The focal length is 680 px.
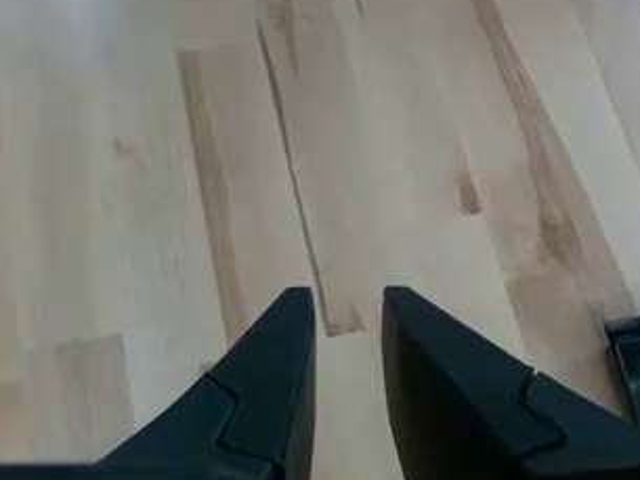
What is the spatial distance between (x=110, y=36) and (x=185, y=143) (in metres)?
0.071

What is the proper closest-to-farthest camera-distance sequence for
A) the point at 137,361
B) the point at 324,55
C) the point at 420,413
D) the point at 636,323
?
the point at 420,413
the point at 137,361
the point at 636,323
the point at 324,55

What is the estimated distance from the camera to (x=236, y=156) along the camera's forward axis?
1.068ft

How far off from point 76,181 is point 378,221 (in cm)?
14.2

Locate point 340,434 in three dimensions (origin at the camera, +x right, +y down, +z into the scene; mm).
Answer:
(9, 82, 294)

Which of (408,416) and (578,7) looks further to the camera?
(578,7)

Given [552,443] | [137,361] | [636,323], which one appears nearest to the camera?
[552,443]

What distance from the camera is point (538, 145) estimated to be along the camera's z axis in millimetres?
346

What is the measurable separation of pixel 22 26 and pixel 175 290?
0.519ft

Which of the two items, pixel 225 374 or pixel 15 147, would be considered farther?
pixel 15 147

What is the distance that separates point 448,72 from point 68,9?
0.649ft

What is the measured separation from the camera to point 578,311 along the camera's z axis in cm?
32.3

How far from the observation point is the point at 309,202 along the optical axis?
32.3cm

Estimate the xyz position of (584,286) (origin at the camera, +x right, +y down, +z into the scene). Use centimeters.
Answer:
(12.5, 2.1, 32.7)

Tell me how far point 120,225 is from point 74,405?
8.1 centimetres

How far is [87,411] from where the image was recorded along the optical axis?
0.284 m

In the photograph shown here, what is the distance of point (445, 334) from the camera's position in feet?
0.286

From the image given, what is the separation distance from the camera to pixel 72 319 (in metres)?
0.294

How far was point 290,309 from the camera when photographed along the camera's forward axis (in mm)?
97

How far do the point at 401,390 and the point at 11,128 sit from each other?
0.925 ft

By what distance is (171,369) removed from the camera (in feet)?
0.961

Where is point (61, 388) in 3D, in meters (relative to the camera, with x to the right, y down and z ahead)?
(-0.109, 0.062, 0.285)

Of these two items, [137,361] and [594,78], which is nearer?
[137,361]
